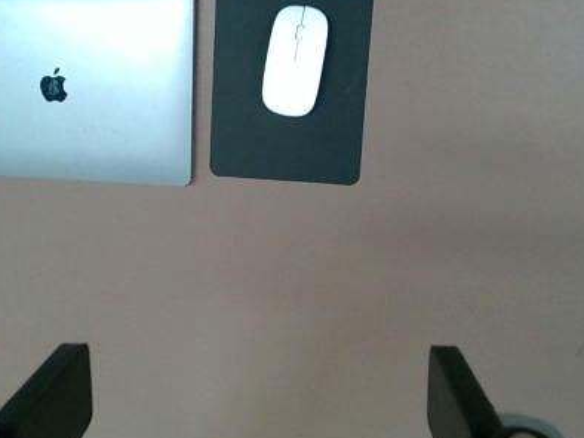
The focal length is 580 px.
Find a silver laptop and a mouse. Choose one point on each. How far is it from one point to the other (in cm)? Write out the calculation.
Silver laptop: at (51, 77), depth ≈ 61.5 cm
Mouse: at (298, 31), depth ≈ 58.6 cm
Gap in the image plane ≈ 26.9 cm
Depth gap = 61.5 - 58.6 = 2.9 cm
Total distance = √(gap in the image plane² + depth gap²) = √(26.9² + 2.9²) = 27.1 cm
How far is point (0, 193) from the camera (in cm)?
64.4
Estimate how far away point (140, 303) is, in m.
0.66
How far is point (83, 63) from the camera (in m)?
0.61
